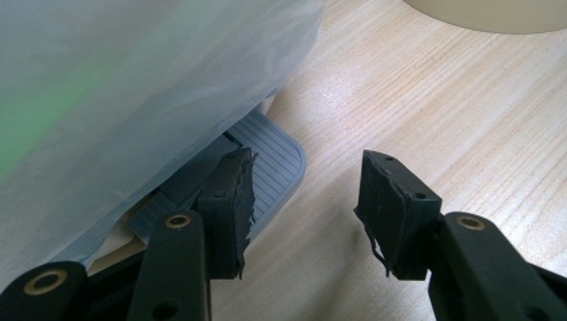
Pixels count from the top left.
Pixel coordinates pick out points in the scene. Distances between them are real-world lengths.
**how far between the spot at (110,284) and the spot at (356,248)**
~3.7 inches.

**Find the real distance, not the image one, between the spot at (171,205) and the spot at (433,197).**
~3.3 inches.

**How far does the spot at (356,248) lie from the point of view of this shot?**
~4.9 inches.

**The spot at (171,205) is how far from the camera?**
~4.1 inches.

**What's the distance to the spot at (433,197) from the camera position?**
~2.7 inches.

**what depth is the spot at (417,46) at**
~6.8 inches.

